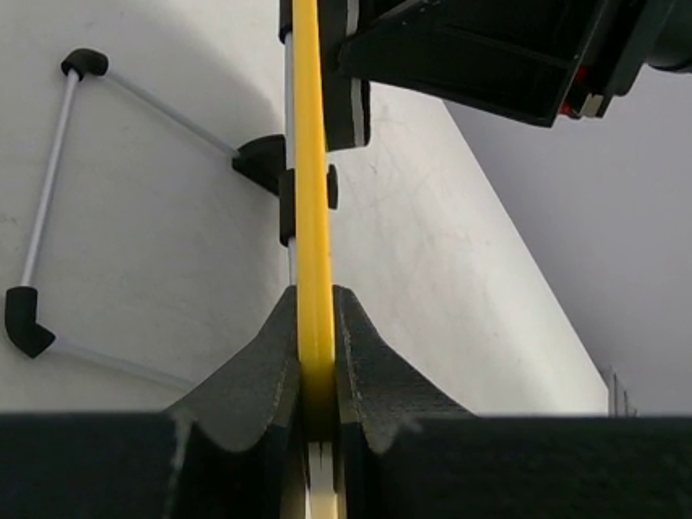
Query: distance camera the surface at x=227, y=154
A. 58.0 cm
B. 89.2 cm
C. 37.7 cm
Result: C. 37.7 cm
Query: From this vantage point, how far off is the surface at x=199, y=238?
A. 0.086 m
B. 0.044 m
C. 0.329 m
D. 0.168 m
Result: C. 0.329 m
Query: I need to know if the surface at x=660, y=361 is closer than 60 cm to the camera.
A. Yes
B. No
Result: B. No
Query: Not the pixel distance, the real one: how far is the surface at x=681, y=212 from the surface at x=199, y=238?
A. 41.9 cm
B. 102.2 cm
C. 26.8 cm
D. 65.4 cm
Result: D. 65.4 cm
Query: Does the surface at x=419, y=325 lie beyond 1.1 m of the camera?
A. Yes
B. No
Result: B. No
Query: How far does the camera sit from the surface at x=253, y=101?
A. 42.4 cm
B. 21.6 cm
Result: A. 42.4 cm
